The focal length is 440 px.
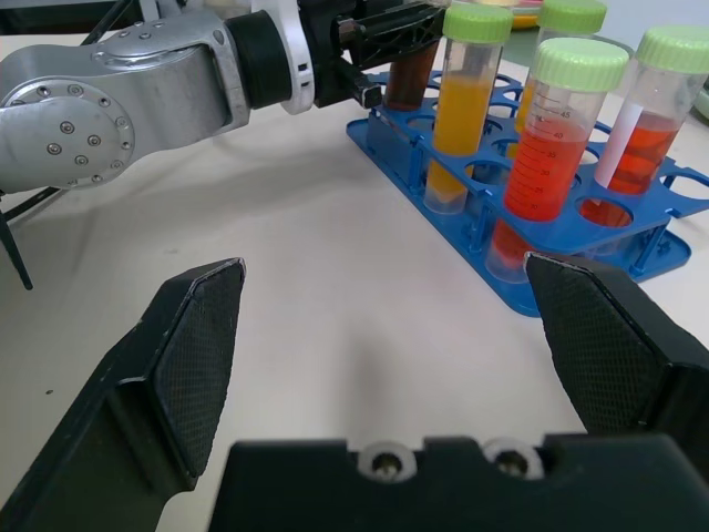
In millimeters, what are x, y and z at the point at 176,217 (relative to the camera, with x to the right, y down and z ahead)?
(-108, -30, 272)

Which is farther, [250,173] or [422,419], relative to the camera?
[250,173]

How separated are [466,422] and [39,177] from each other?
0.217 meters

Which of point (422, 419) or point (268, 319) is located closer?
point (422, 419)

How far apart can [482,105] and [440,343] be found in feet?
0.421

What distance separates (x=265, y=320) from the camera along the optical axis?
21.0 cm

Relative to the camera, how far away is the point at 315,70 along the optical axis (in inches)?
9.01

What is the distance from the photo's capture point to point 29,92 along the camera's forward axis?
0.585 feet

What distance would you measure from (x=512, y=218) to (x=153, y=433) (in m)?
0.183

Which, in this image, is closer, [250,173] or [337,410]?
[337,410]

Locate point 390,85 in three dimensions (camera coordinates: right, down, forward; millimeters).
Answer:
(27, -122, 296)

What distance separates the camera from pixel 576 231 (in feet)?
0.658

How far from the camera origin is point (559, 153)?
0.183 meters

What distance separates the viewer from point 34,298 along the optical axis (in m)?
0.217

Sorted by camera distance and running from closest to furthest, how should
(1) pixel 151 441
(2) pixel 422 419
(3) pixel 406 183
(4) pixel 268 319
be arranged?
(1) pixel 151 441
(2) pixel 422 419
(4) pixel 268 319
(3) pixel 406 183

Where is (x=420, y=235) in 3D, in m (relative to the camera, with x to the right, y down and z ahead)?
(0.043, -0.018, 0.266)

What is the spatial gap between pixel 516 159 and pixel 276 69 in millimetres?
127

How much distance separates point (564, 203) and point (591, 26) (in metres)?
0.101

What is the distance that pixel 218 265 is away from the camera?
0.307 feet

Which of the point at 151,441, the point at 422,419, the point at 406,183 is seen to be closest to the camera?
the point at 151,441

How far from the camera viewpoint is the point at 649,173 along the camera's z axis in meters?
0.217

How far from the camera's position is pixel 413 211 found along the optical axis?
0.284 metres

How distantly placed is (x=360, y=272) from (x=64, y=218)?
18.8cm
